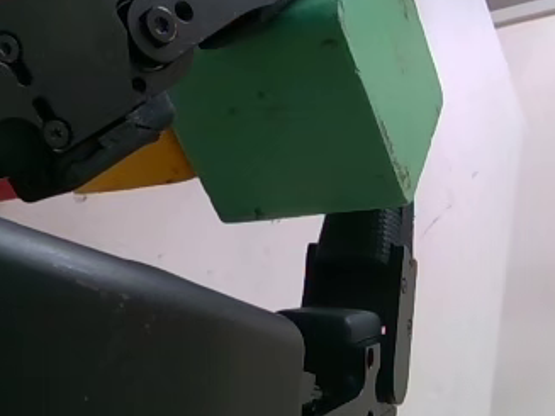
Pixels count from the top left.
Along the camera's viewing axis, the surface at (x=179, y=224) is 31 cm out.
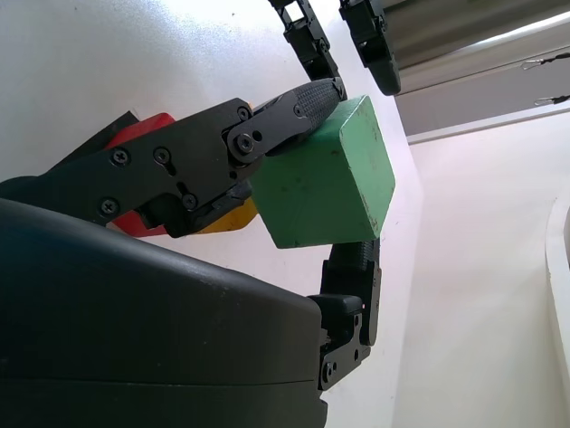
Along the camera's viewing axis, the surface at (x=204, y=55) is 29 cm out.
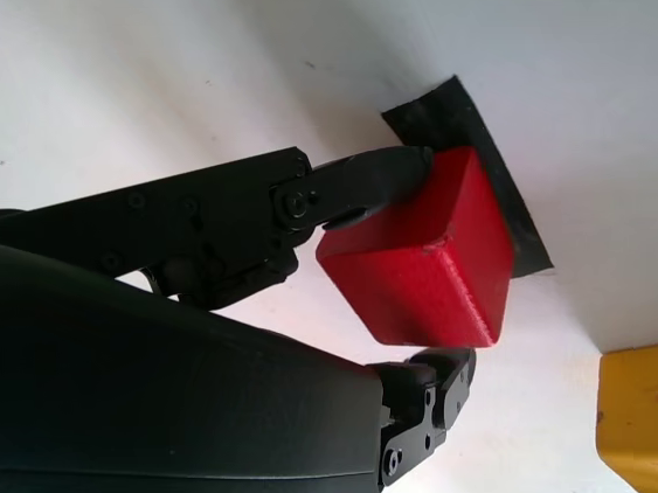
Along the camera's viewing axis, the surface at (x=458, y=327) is 14 cm out.
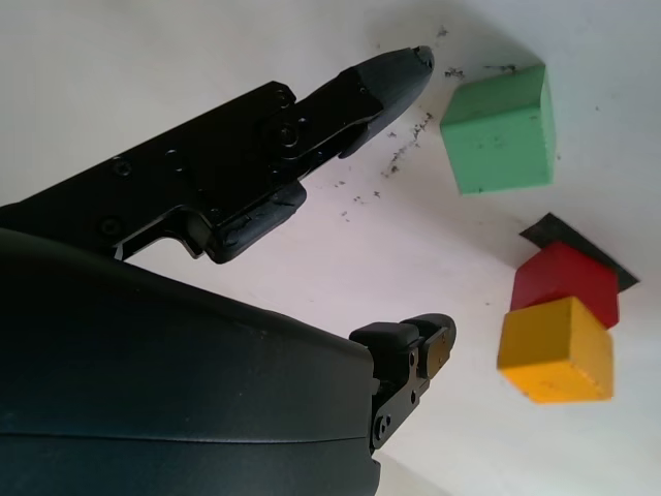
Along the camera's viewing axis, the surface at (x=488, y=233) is 31 cm out.
